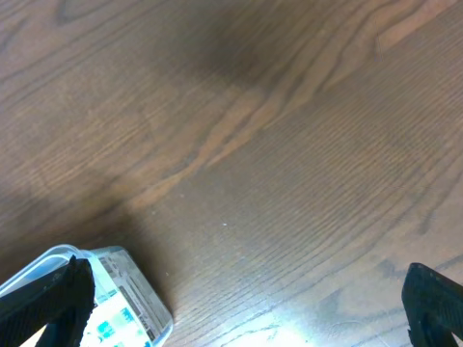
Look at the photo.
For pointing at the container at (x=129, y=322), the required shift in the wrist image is down.
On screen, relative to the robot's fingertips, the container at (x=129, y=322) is lower.
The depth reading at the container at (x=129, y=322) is 11 inches.
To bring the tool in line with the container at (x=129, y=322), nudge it left.
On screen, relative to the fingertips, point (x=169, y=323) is lower.
